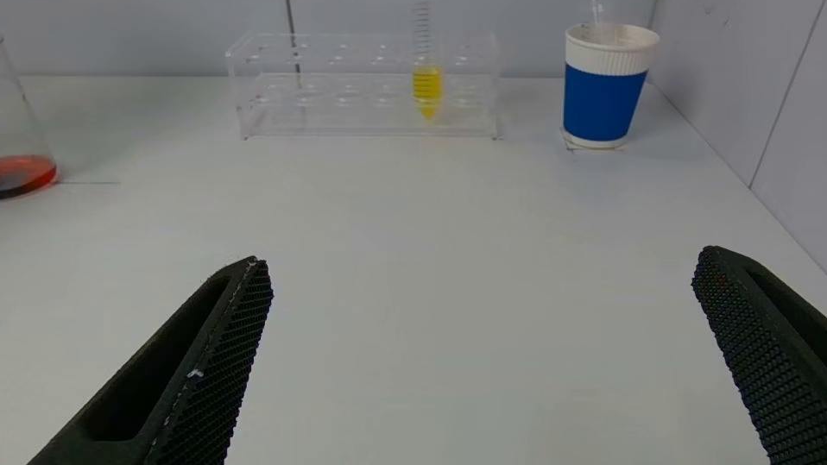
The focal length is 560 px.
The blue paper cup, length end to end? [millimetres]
around 110 millimeters

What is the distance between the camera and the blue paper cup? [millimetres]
around 441 millimeters

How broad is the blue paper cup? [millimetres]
around 63 millimeters

